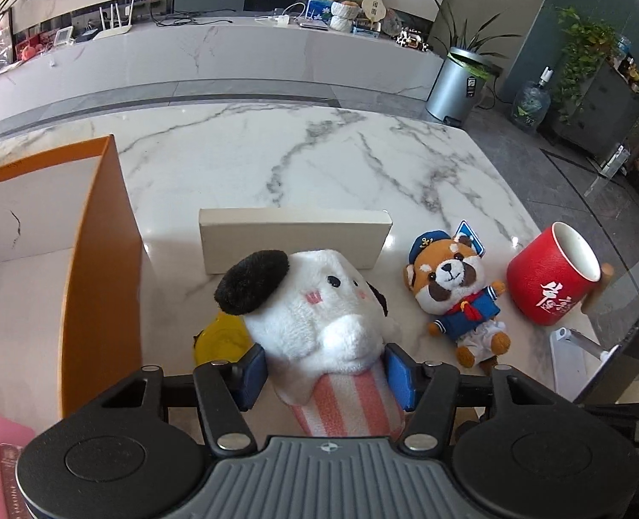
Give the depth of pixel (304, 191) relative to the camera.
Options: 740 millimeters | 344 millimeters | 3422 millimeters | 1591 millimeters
344 millimeters
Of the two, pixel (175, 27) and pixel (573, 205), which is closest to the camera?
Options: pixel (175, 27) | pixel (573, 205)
pixel (175, 27)
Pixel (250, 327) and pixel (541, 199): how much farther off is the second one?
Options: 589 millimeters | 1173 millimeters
1173 millimeters
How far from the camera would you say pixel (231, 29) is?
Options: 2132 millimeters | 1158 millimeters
1158 millimeters
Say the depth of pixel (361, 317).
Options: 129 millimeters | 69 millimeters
129 millimeters
